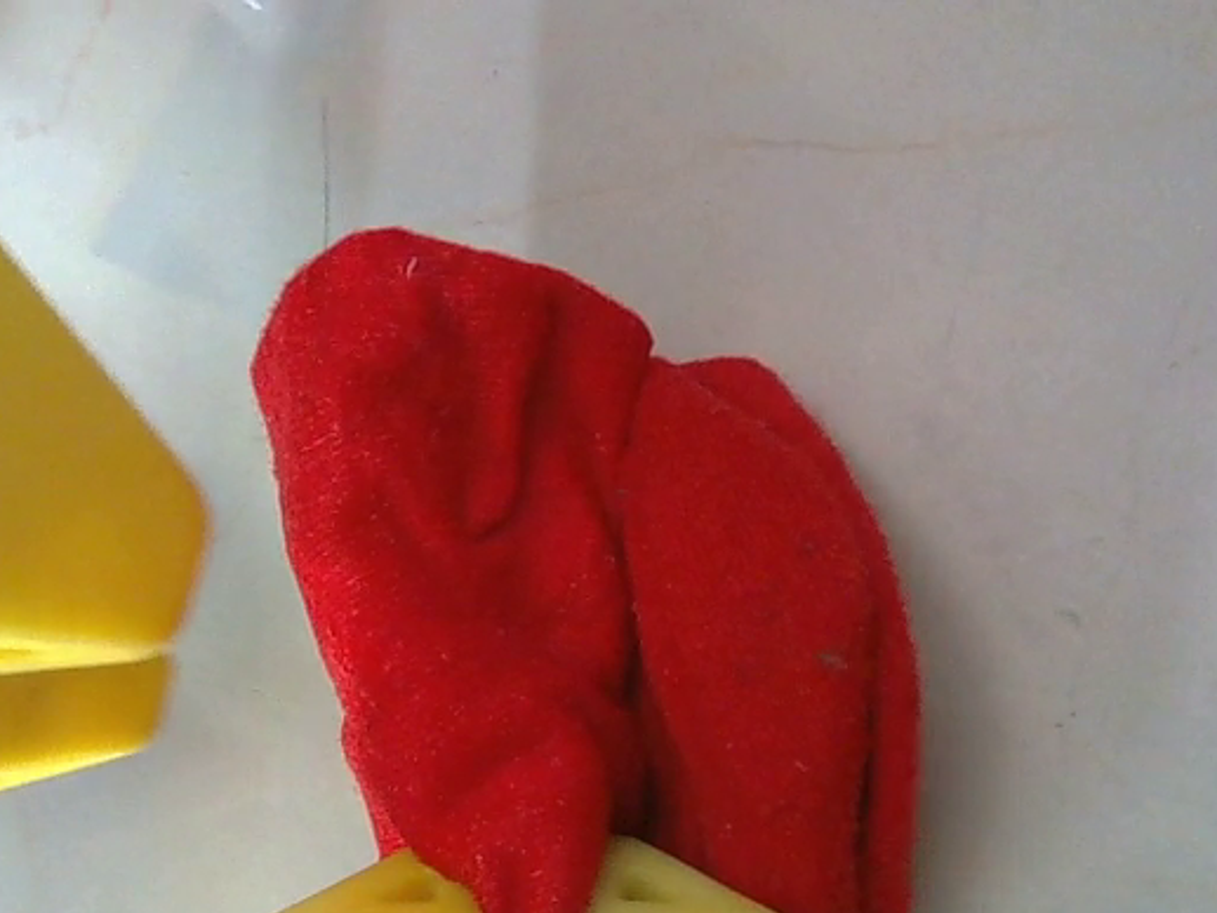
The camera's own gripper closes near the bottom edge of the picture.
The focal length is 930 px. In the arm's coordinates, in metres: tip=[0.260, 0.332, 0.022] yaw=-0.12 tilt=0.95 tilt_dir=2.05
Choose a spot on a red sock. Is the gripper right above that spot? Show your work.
Red sock: at (577, 612)
Where the gripper would land: (613, 888)
Error right in the image: about 0.014 m (measured in the arm's xy plane; from this camera angle, the point appears left of the landing spot)
Error up in the image: about 0.025 m
Image right, in the arm's axes = (cos(yaw), sin(yaw)) = (cos(-0.12), sin(-0.12)) = (0.993, -0.120)
Image up, in the arm's axes = (-sin(yaw), cos(yaw)) = (0.120, 0.993)
Move = error right * image right + error up * image up = 0.014 * (0.993, -0.120) + 0.025 * (0.120, 0.993) = (0.017, 0.023) m
Goal = tip + move = (0.260, 0.332) + (0.017, 0.023) = (0.277, 0.355) m
Distance to move = sqrt(0.017^2 + 0.023^2) = 0.029 m
Lined up (within 0.02 m)? 0.029 >= 0.02, so no
